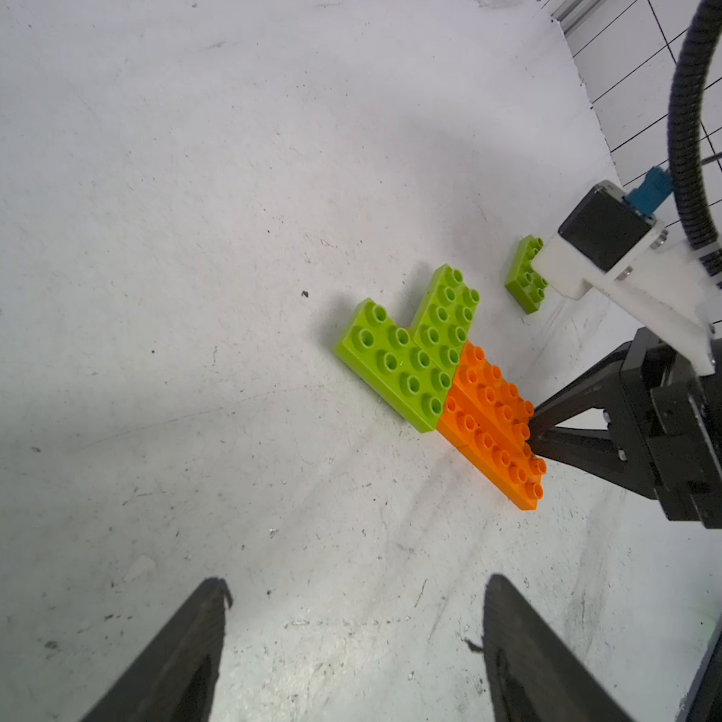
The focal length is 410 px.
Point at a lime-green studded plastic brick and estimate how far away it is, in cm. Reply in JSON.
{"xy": [376, 349], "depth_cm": 19.4}
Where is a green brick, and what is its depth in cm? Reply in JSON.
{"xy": [445, 314], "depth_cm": 22.4}
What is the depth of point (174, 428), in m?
0.149
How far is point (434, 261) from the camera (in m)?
0.269
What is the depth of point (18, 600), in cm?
11.4
